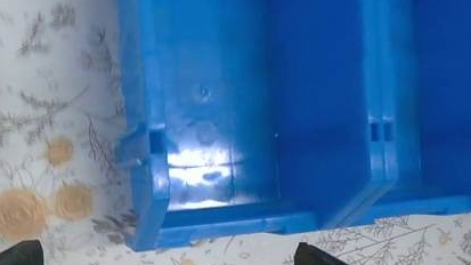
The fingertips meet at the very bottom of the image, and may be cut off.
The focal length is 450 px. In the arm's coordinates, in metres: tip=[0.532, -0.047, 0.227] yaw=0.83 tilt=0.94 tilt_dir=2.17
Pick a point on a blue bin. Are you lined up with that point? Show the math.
Blue bin: at (256, 53)
Going straight down, the gripper lands at: (91, 230)
Offset right in the image: about 0.133 m
Offset up in the image: about 0.147 m
Image right, in the arm's axes = (cos(yaw), sin(yaw)) = (cos(0.83), sin(0.83)) = (0.675, 0.738)
Image up, in the arm's axes = (-sin(yaw), cos(yaw)) = (-0.738, 0.675)
Move = offset right * image right + offset up * image up = 0.133 * (0.675, 0.738) + 0.147 * (-0.738, 0.675) = (-0.019, 0.197) m
Target = tip + move = (0.532, -0.047) + (-0.019, 0.197) = (0.513, 0.150) m
Length of the move = sqrt((-0.019)^2 + 0.197^2) = 0.198 m
Lined up (within 0.02 m)? 0.198 >= 0.02, so no
